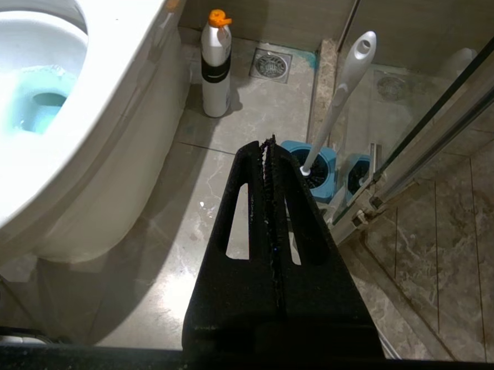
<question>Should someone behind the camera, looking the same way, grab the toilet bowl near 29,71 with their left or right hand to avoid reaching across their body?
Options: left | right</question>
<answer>left</answer>
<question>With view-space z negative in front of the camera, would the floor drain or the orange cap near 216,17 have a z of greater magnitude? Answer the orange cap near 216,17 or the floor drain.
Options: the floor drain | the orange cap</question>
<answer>the floor drain</answer>
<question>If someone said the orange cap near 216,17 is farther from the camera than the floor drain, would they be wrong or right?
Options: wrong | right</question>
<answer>wrong</answer>
